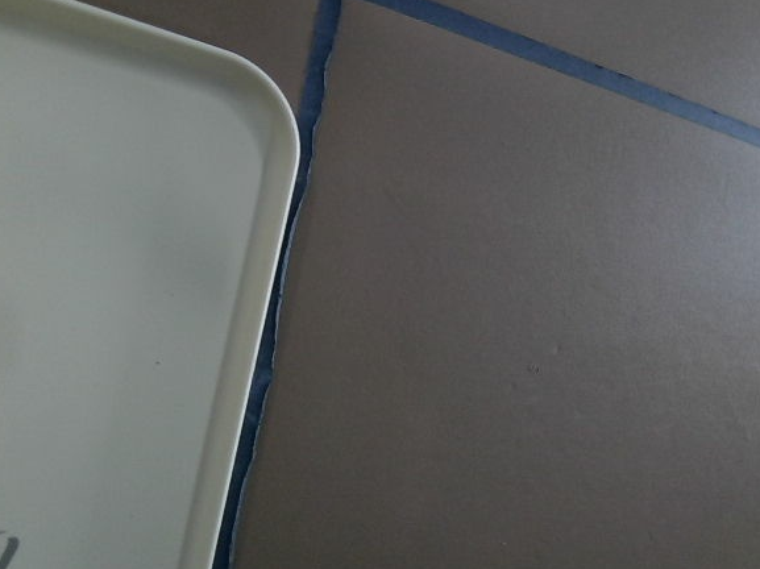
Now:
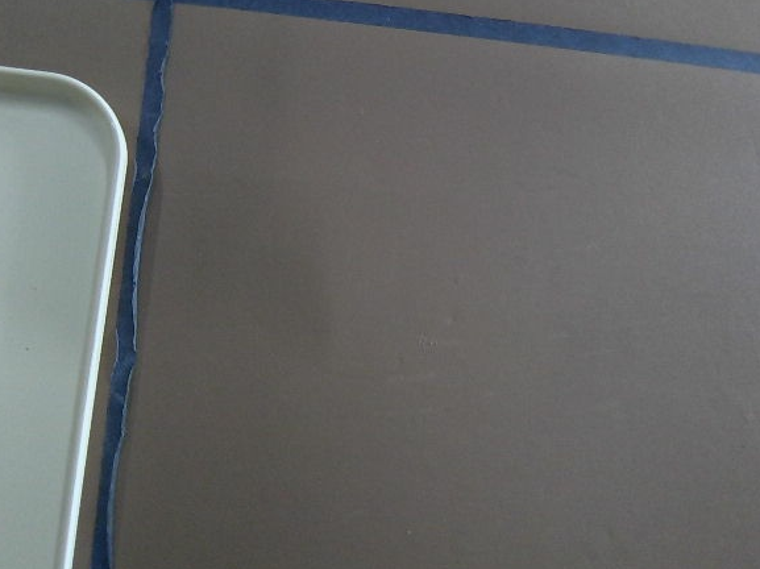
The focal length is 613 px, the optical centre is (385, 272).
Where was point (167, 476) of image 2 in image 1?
[295, 498]
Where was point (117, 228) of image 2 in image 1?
[267, 233]
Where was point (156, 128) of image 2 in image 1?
[315, 128]
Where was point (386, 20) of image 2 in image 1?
[534, 55]
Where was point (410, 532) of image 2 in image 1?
[504, 542]
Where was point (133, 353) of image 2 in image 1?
[270, 371]
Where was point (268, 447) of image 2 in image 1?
[392, 466]
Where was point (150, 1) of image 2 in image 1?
out of view
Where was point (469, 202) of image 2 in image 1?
[581, 241]
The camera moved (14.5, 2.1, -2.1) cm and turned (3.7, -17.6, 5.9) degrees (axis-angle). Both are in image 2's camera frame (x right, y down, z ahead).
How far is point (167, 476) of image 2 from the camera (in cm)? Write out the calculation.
In image 1: (295, 498)
Lens distortion: small
Corrected for the turn = (295, 498) rotated by (-3.7, 17.6, -5.9) degrees = (512, 545)
Disparity in x = 512 - 167 = 345 px
Pixels from centre = 512 - 385 = 127 px
Depth = (focal length * move right - pixels from centre * move ahead) / disparity = (613 * 14.5 - 127 * (-2.1)) / 345 = (8888.5 - (-266.7)) / 345 = 9155.2 / 345 = 26.5 cm
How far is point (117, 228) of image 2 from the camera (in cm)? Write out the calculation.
In image 1: (267, 233)
Lens distortion: small
Corrected for the turn = (267, 233) rotated by (-3.7, 17.6, -5.9) degrees = (456, 276)
Disparity in x = 456 - 117 = 339 px
Pixels from centre = 456 - 385 = 71 px
Depth = (focal length * move right - pixels from centre * move ahead) / disparity = (613 * 14.5 - 71 * (-2.1)) / 339 = (8888.5 - (-149.1)) / 339 = 9037.6 / 339 = 26.7 cm
